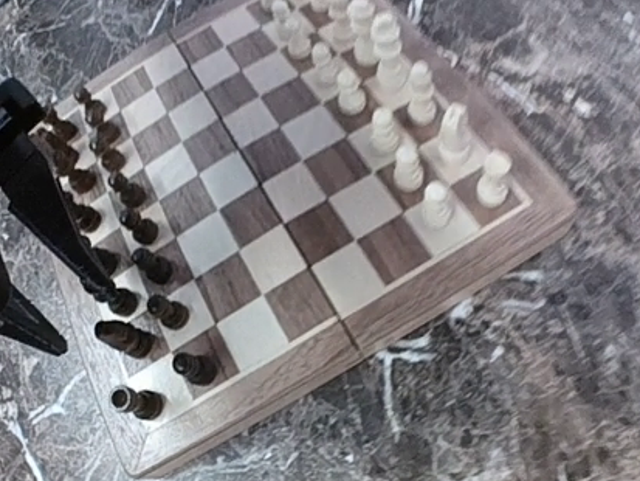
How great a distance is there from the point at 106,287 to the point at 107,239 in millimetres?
108

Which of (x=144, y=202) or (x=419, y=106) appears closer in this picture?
(x=419, y=106)

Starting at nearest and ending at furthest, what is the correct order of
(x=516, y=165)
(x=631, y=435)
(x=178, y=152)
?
(x=631, y=435) → (x=516, y=165) → (x=178, y=152)

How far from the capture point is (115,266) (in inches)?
12.08

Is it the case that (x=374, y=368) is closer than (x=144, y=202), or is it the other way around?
(x=374, y=368)

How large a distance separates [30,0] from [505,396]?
0.614 meters

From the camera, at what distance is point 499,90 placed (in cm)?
33.5

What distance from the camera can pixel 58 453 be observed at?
0.291m

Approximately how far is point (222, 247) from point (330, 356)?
89 millimetres

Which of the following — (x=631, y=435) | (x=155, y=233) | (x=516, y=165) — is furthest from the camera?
(x=155, y=233)

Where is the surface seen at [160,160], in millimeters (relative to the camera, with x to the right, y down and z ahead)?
(-103, -52, 331)

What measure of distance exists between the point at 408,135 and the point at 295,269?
0.335ft

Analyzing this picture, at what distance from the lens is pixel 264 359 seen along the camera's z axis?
265mm

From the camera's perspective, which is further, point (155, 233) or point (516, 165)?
point (155, 233)

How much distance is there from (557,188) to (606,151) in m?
0.067

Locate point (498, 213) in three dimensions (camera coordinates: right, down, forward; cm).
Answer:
(9.5, -1.5, 27.3)

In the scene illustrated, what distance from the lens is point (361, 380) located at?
0.908ft

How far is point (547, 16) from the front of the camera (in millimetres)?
356

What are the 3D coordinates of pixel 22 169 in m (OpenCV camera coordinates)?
(-0.107, -0.027, 0.171)

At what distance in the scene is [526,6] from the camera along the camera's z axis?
36.3 cm

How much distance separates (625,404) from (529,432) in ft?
0.187

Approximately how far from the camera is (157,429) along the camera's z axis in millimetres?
261

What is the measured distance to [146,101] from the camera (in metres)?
0.356
